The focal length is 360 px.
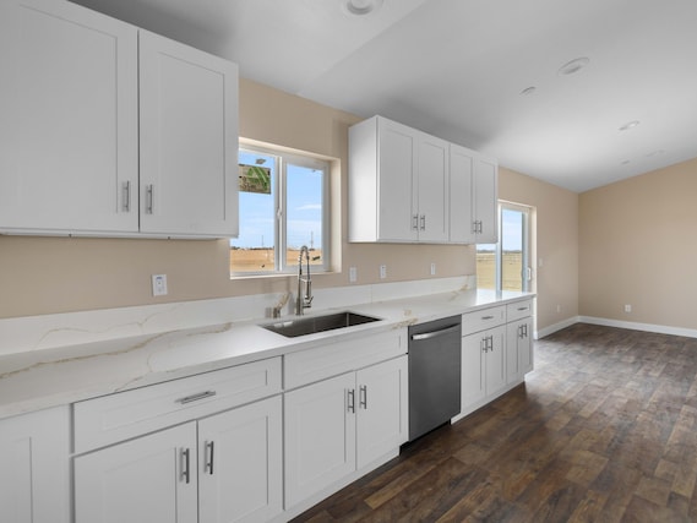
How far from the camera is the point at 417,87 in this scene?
2691mm

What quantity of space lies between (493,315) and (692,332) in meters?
4.86

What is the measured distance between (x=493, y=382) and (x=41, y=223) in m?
3.28

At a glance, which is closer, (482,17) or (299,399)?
(299,399)

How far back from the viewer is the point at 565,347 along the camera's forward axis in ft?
16.8

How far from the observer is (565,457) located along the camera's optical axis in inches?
96.7

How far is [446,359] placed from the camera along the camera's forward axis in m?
2.65

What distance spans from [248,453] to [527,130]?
3887mm

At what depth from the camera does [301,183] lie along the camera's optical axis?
2.73m

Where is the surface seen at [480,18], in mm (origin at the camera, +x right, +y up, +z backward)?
(763, 1406, -2129)

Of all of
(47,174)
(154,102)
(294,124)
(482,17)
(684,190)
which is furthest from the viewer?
(684,190)

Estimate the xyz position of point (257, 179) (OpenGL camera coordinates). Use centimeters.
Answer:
(-63, 56, -246)

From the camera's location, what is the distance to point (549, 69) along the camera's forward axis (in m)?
2.80

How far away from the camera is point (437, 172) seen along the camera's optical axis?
124 inches

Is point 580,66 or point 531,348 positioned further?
point 531,348

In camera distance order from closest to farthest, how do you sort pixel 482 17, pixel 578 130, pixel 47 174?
pixel 47 174
pixel 482 17
pixel 578 130

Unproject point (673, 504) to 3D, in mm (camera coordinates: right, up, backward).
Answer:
(1746, -1308, -2026)

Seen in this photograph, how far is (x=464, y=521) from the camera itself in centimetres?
186

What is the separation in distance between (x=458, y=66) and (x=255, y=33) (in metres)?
1.41

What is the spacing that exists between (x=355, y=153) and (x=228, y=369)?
1.93 metres

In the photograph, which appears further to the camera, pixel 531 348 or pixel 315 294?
pixel 531 348

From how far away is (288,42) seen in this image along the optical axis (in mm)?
2014

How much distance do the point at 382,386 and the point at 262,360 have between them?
89 centimetres
